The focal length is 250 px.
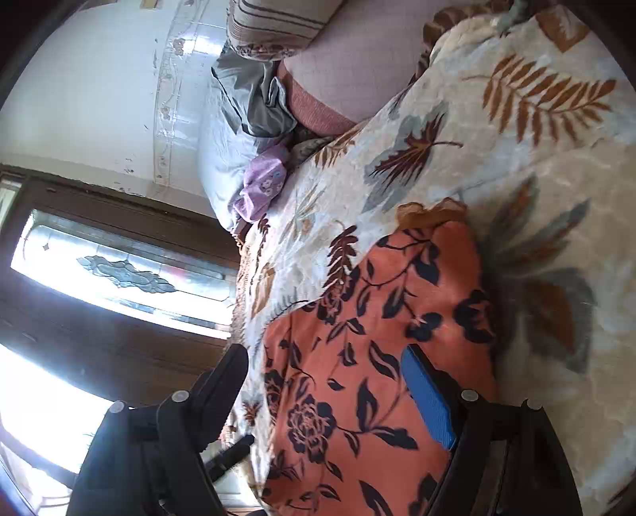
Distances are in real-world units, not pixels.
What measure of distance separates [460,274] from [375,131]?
30.5 centimetres

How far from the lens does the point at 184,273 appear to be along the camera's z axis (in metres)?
1.05

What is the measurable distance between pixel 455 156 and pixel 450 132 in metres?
0.04

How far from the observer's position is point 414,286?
0.475 ft

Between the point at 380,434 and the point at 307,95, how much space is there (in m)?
0.52

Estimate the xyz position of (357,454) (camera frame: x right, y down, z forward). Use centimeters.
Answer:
(2.5, 12.4, 13.9)

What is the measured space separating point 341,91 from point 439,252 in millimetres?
385

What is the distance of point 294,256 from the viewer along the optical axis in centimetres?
43.0

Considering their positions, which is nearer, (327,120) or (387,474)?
(387,474)

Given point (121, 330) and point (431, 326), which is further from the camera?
point (121, 330)

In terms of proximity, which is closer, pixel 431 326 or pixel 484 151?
pixel 431 326

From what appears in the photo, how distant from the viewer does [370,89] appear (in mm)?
322

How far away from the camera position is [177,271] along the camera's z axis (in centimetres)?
102.7

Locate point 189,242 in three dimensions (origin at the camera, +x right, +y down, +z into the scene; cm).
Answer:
(-66.5, -18.5, 108.0)

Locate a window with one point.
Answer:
(80,278)

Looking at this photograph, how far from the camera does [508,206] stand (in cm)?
13.6

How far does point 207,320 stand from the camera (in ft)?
3.48

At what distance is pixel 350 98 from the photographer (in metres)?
0.35
